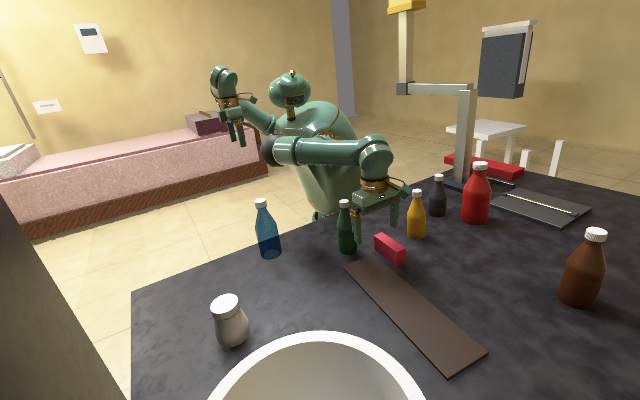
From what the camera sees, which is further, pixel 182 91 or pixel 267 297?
pixel 182 91

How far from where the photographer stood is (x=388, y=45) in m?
5.575

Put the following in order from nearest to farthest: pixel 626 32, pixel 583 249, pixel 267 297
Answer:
pixel 583 249 < pixel 267 297 < pixel 626 32

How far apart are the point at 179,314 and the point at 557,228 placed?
40.68 inches

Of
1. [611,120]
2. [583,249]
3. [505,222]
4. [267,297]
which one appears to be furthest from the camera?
[611,120]

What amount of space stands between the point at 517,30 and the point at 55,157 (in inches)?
185.56

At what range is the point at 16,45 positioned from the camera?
327.6cm

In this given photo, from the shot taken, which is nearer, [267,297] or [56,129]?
[267,297]

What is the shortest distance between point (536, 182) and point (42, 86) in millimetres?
4814

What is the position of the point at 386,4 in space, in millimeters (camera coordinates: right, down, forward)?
(1175, -3454, 5329)

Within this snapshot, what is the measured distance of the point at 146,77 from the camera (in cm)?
394.7

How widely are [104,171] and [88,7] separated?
2088mm

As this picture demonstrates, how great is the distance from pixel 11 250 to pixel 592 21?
15.394ft

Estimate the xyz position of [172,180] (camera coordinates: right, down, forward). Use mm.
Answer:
(-1595, -211, 3261)

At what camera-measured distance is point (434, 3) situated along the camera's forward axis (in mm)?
4550

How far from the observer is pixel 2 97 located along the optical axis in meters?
3.346

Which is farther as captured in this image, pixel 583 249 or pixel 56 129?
pixel 56 129

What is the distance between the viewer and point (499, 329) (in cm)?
58.8

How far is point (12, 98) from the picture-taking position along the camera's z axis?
10.607ft

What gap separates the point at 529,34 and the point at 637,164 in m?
1.689

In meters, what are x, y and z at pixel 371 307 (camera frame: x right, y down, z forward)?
(0.115, 0.240, 0.675)

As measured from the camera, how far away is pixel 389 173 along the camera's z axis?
343.0 cm

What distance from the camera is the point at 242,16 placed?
168.70 inches
